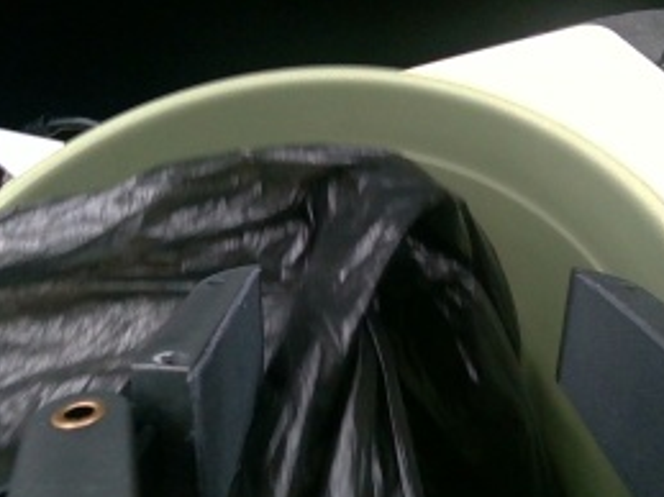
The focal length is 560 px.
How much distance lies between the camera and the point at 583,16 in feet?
4.622

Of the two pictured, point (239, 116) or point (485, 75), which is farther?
point (485, 75)

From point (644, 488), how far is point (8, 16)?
1241 mm

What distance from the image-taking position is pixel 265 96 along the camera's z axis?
0.208m

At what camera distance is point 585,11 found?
1395 mm

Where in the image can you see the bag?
[6,275]

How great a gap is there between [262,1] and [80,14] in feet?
1.128

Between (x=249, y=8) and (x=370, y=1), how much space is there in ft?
0.854

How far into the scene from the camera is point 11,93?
115.1 cm

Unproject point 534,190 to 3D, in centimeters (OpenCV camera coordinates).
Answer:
(7.0, -2.0, 18.9)

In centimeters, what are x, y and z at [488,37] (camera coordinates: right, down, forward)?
(38.8, -52.2, 137.1)

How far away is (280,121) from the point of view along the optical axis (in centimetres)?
21.4

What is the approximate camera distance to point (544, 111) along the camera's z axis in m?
0.488

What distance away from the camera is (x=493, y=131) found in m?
0.190

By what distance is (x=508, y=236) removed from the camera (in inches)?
8.13

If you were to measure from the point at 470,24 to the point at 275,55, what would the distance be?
47.4 centimetres

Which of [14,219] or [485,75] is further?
[485,75]

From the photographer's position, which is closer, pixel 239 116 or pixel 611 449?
pixel 611 449
